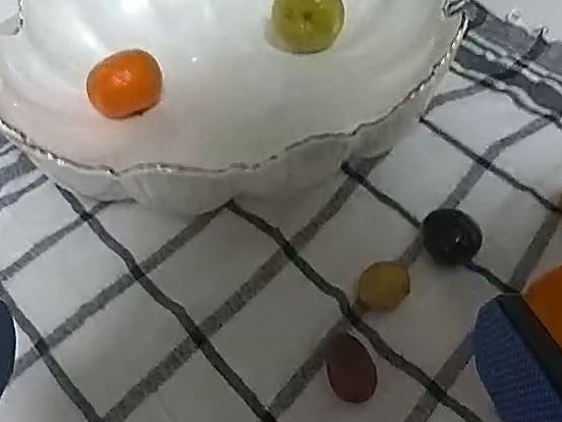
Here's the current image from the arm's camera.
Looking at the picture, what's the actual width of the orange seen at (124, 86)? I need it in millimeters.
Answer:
46 millimeters
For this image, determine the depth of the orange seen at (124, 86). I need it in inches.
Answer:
14.5 inches
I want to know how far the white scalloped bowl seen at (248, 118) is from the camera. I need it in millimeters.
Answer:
376 millimeters
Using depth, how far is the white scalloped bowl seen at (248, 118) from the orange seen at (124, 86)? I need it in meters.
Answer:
0.077 meters
